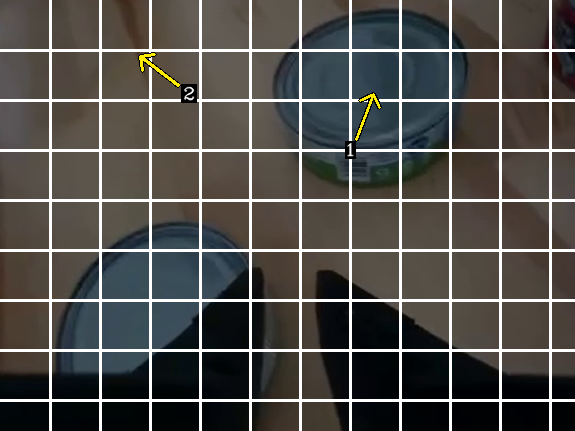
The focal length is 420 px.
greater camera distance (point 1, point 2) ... Point 2.
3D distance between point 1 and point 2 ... 19.0 centimeters.
